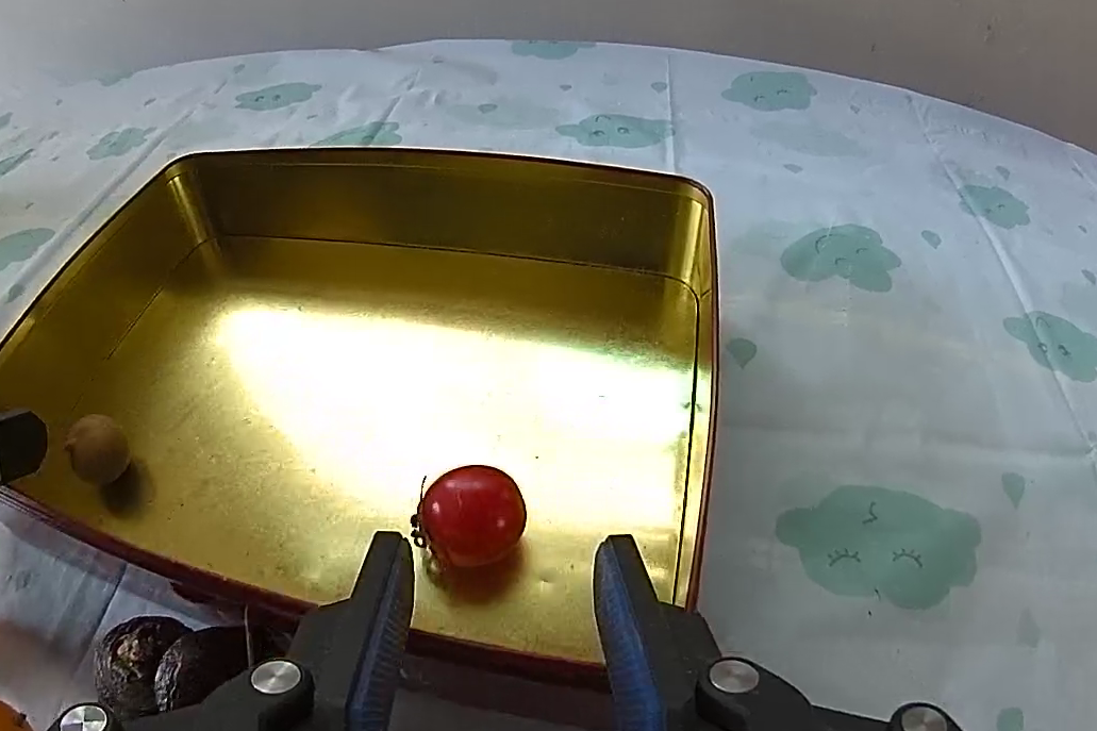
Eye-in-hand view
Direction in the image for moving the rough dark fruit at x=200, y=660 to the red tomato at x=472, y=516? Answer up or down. up
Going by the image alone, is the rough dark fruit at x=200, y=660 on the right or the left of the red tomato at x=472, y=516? left
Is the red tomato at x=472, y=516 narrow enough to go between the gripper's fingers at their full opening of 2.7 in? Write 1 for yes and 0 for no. 1
